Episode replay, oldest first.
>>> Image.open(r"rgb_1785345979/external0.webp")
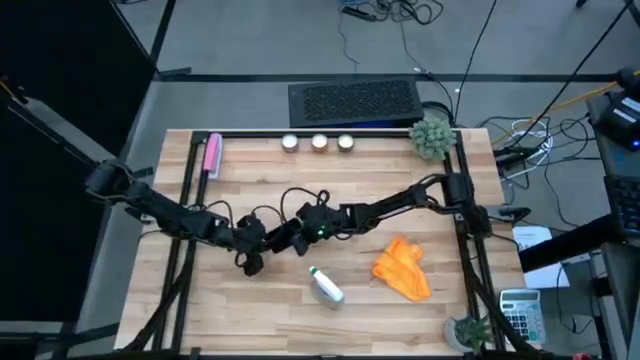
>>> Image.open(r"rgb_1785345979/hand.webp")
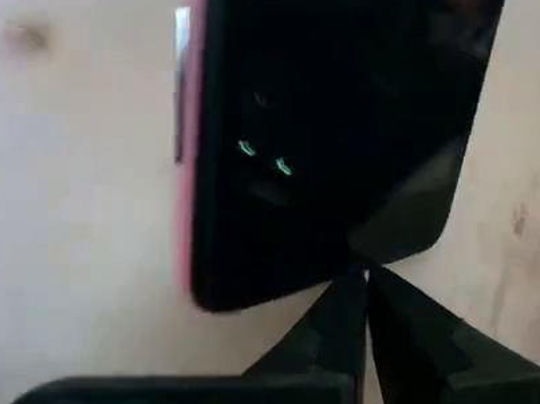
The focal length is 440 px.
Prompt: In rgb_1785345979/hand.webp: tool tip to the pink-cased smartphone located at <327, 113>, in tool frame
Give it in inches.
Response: left by 0.4, up by 1.7 and back by 0.4

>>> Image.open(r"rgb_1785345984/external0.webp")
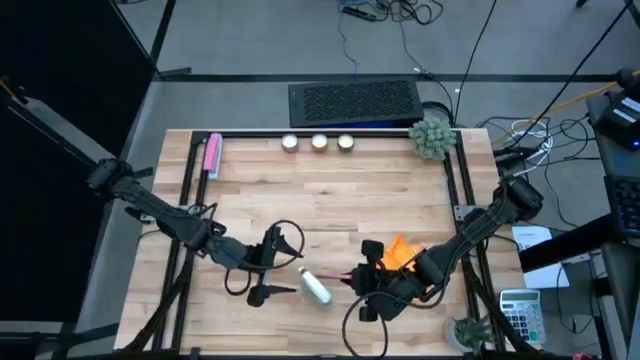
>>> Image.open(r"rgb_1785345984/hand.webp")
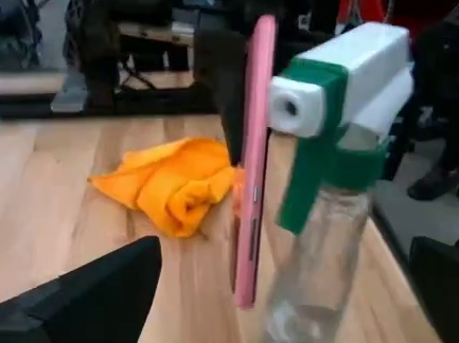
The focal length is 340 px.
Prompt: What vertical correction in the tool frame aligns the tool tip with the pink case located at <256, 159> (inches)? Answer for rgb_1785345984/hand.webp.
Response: up by 0.6

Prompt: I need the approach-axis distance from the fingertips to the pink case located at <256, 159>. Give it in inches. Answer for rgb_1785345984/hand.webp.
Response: 2.6

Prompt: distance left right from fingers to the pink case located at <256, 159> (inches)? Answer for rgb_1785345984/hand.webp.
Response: left by 0.5

